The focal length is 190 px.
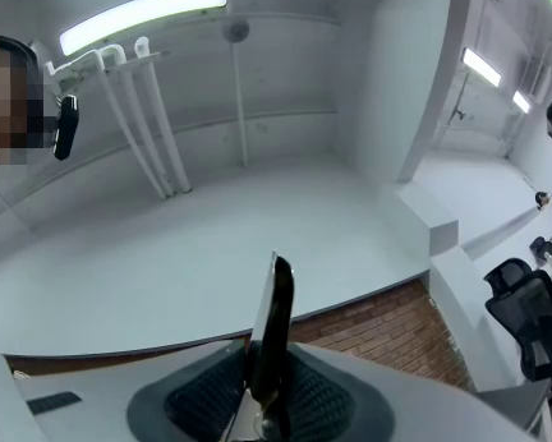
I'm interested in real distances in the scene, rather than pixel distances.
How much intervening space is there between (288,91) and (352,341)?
2.323 m

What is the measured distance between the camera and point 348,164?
2.082 metres

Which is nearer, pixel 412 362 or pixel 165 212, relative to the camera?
pixel 412 362

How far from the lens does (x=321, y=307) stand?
1008mm

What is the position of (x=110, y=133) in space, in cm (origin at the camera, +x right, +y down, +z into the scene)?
(-163.3, -94.6, 151.2)

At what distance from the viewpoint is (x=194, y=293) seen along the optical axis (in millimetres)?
1051

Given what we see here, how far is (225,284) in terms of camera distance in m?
1.101

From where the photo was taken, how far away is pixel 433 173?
2.036m

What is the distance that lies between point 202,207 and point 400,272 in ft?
5.245

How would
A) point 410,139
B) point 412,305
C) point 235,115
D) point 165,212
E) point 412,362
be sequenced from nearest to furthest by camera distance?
point 412,362 → point 412,305 → point 410,139 → point 165,212 → point 235,115

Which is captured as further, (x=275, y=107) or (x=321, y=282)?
(x=275, y=107)

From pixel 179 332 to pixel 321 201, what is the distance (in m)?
1.431

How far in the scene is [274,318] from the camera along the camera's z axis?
3.53 inches

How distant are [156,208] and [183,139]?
0.707 metres

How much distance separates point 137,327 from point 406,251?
1.901 metres

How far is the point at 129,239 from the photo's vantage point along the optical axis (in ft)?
4.407

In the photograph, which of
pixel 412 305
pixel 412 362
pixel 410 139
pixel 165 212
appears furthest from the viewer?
pixel 165 212

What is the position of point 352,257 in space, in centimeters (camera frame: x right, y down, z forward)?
(51.7, 23.7, 124.9)

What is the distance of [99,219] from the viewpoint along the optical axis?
5.001ft

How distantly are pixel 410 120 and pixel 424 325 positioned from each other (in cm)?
144.8

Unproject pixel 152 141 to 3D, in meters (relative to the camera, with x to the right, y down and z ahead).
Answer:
(-0.972, -0.671, 1.351)

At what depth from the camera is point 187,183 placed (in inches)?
66.80

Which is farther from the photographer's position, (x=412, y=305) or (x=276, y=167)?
(x=276, y=167)
